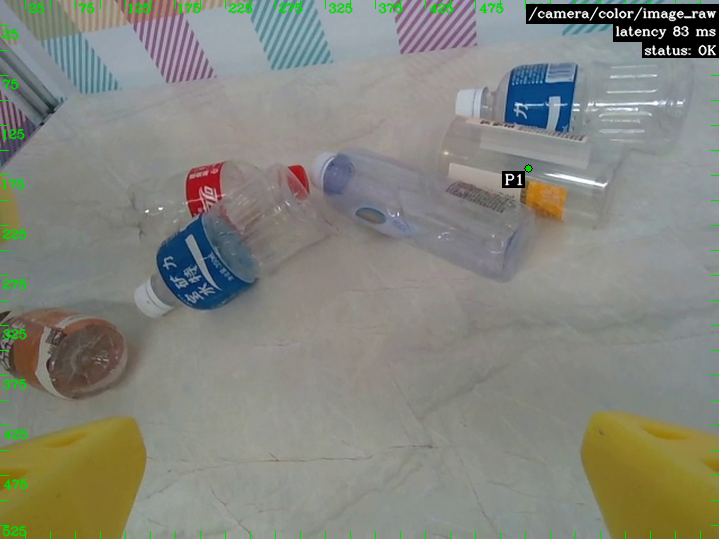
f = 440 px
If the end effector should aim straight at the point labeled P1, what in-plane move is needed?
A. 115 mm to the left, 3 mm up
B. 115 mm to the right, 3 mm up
B. 115 mm to the right, 3 mm up
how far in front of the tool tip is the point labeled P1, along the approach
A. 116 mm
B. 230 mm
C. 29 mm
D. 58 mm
B. 230 mm
